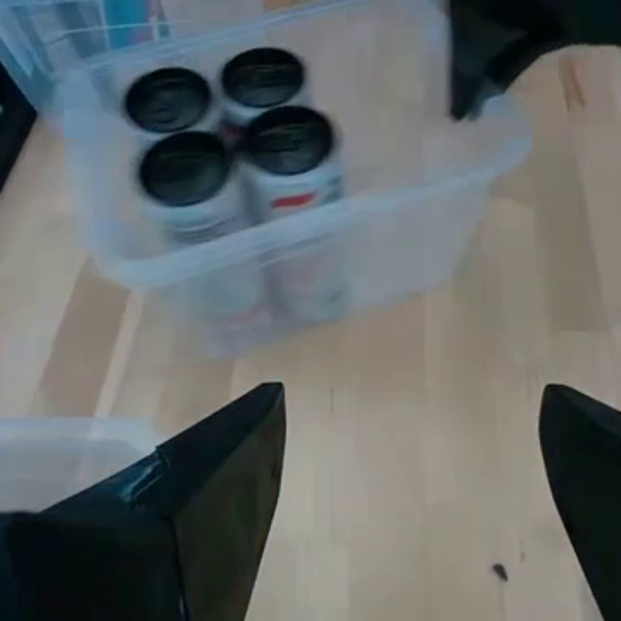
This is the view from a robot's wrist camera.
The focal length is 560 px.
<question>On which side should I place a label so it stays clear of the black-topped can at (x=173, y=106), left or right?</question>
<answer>Right.</answer>
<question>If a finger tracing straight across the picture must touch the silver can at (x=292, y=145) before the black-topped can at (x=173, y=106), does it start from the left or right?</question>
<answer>Right.</answer>
